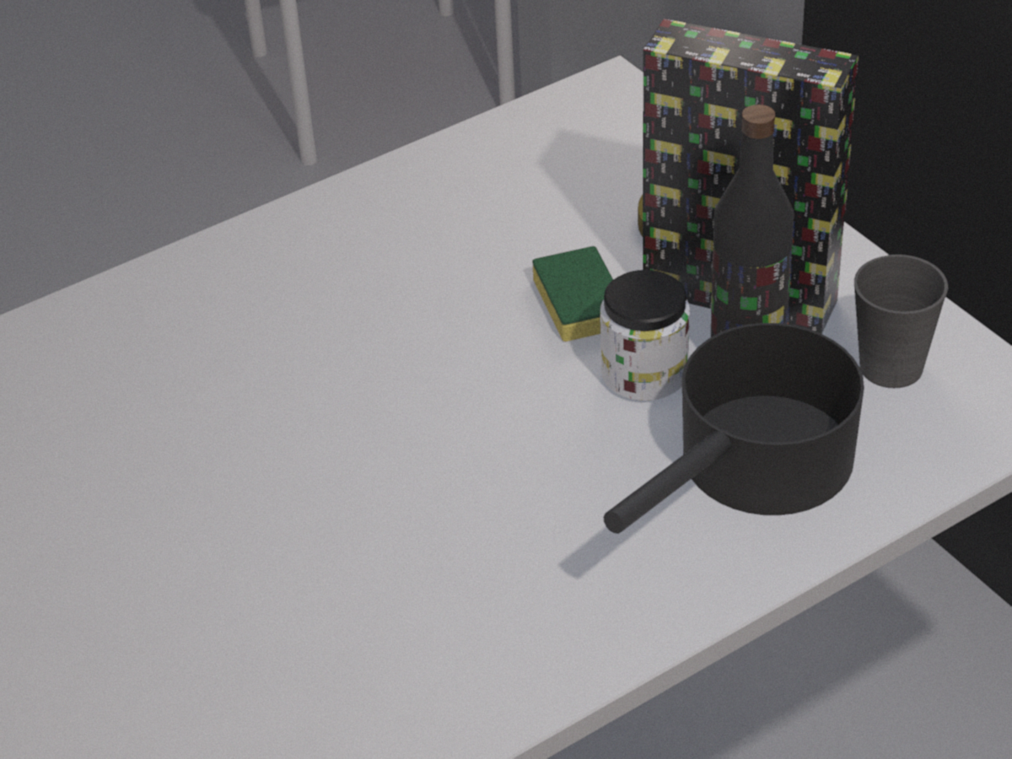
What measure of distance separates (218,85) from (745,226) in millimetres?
2135

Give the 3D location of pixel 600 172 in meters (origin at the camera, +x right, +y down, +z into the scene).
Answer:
(0.107, -0.236, 2.326)

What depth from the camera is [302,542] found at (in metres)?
1.915

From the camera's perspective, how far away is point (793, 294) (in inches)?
81.92

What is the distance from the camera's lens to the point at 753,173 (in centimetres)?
190.4

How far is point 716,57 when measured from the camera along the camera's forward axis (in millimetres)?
1943

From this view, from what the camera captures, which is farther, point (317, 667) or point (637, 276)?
point (637, 276)

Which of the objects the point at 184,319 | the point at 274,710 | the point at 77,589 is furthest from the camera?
the point at 184,319

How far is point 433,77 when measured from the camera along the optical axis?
3.862m

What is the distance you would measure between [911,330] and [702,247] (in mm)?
240

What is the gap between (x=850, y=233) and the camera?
2.224 metres

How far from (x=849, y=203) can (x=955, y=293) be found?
0.690 feet

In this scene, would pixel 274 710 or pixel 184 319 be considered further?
pixel 184 319

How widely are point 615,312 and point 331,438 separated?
308mm

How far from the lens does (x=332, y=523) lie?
6.339ft

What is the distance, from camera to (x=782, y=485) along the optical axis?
6.185ft

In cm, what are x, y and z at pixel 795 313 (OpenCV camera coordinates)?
(29.8, -6.8, 209.5)
